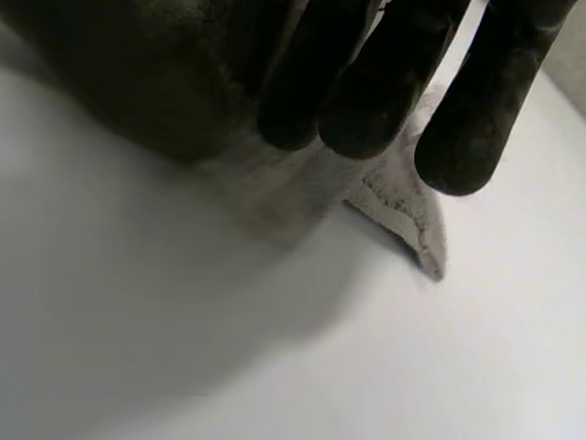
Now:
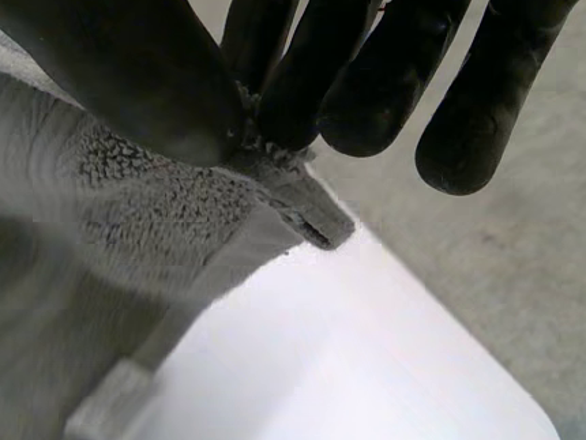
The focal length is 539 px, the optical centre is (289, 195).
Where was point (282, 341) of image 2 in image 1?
out of view
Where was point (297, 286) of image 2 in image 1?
out of view
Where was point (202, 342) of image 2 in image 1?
[526, 224]
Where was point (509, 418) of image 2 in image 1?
out of view
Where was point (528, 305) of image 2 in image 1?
out of view
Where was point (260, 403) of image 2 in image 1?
out of view
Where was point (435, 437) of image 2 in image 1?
out of view
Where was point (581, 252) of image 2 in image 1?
out of view
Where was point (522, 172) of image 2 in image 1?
out of view
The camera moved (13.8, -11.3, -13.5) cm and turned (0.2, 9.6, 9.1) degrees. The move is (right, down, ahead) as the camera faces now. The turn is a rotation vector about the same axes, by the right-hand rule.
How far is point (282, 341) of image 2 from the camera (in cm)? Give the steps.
In image 1: out of view, so can't triangulate
Depth by eye ≈ 46.8 cm
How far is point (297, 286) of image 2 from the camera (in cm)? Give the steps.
In image 1: out of view, so can't triangulate
Depth by eye ≈ 53.8 cm
